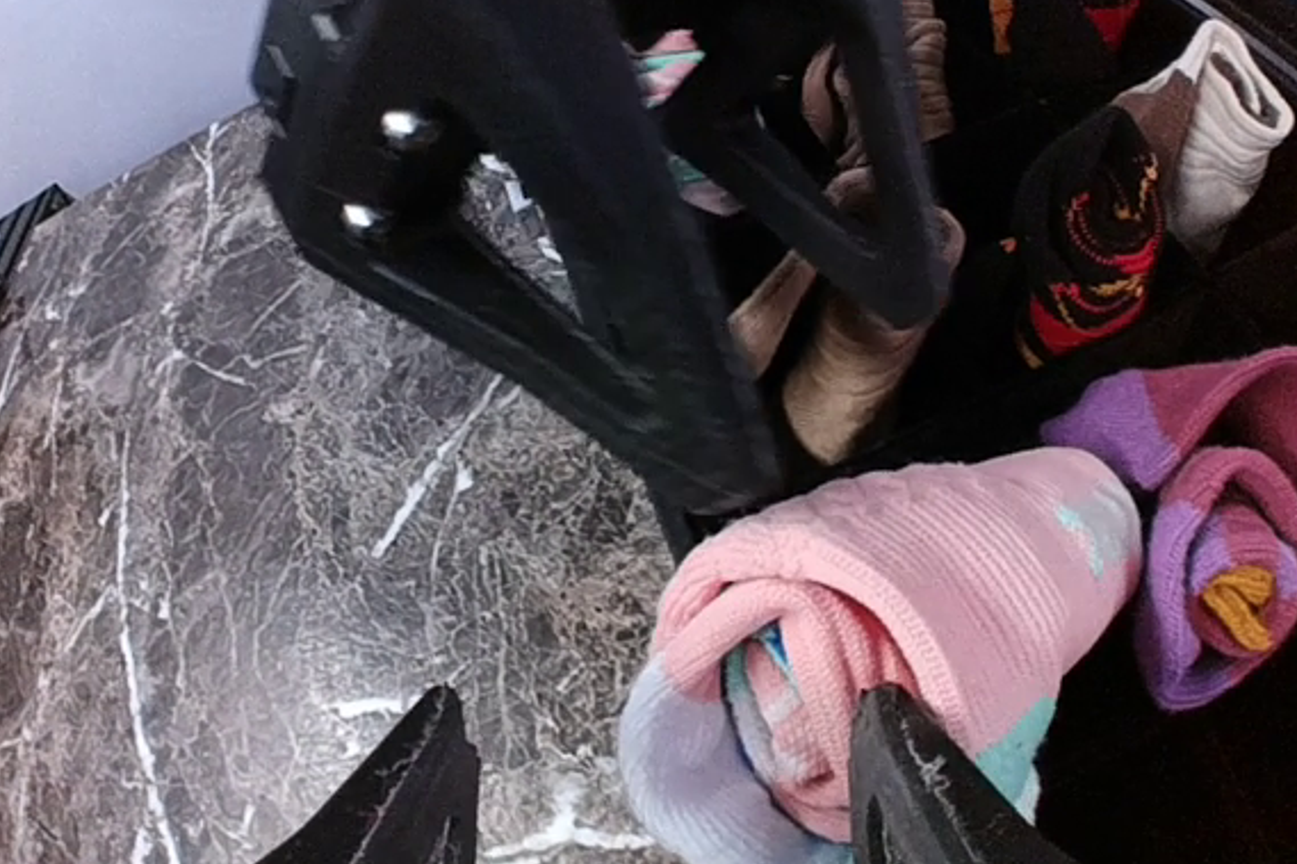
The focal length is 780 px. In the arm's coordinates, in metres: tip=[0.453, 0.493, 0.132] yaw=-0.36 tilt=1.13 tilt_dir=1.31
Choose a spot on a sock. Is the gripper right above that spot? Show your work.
Sock: at (1086, 208)
Going straight down, the gripper lands at: (674, 737)
Error right in the image ≈ 0.093 m
Error up in the image ≈ 0.102 m
Image right, in the arm's axes = (cos(yaw), sin(yaw)) = (cos(-0.36), sin(-0.36)) = (0.936, -0.352)
Image up, in the arm's axes = (-sin(yaw), cos(yaw)) = (0.352, 0.936)
Move = error right · image right + error up · image up = 0.093 · (0.936, -0.352) + 0.102 · (0.352, 0.936) = (0.123, 0.063) m
Goal = tip + move = (0.453, 0.493) + (0.123, 0.063) = (0.576, 0.556) m
Length of the move = √(0.123² + 0.063²) = 0.138 m
Lined up (within 0.02 m)? 0.138 ≥ 0.02, so no
